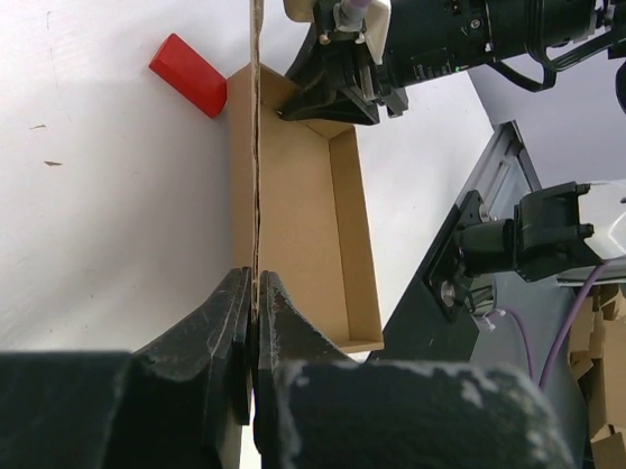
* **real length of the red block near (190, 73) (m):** 0.058
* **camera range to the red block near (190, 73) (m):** 0.310
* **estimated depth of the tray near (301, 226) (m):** 0.356
